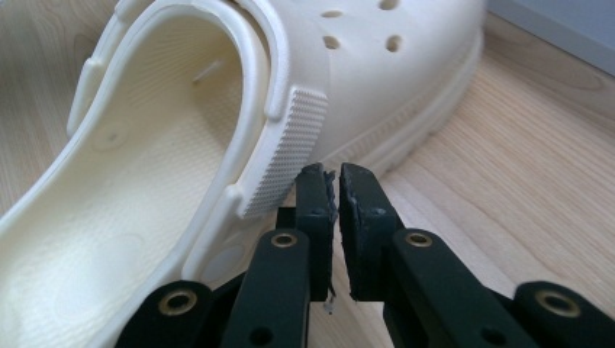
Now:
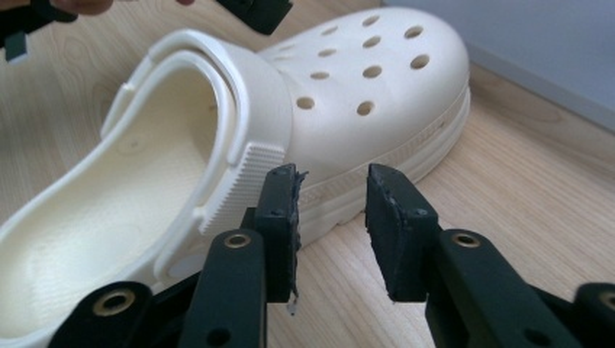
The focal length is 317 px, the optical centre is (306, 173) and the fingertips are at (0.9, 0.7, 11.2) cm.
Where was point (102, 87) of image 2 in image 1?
[84, 39]
